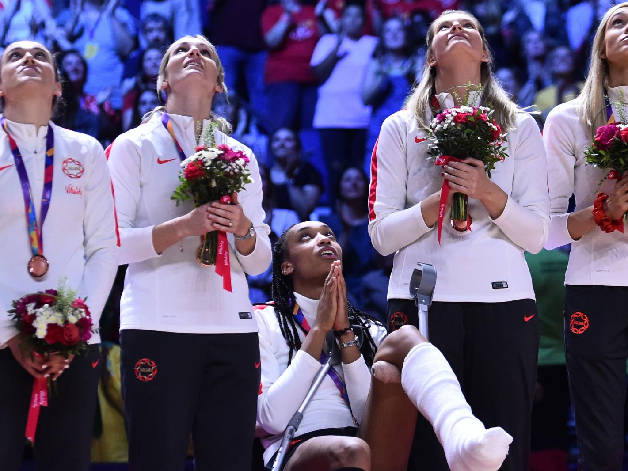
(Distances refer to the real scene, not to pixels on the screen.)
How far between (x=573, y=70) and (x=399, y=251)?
10.0 metres

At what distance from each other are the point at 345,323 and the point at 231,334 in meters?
0.64

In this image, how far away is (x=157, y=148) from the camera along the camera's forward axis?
8199 mm

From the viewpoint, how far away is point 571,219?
26.7 ft

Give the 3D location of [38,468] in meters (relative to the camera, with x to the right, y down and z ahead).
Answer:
(-0.87, 0.74, 7.20)

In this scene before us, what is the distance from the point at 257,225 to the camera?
8.36 m

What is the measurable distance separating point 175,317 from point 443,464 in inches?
42.5

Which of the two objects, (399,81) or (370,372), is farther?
(399,81)

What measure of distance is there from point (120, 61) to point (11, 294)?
9.70 m

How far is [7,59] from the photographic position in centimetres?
774

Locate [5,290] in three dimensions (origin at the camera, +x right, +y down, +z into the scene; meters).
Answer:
(-0.97, 0.17, 7.20)

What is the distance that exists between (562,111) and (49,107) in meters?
1.98

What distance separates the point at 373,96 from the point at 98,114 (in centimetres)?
271

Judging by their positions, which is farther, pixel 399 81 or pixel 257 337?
pixel 399 81

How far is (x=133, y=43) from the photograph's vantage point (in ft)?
55.7

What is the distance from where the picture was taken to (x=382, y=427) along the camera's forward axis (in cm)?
781

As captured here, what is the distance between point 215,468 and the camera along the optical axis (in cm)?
767

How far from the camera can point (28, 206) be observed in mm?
7344

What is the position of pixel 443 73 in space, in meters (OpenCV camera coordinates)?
(0.49, -0.61, 8.58)

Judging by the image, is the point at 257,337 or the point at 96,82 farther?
the point at 96,82

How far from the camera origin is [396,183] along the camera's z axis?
8345mm
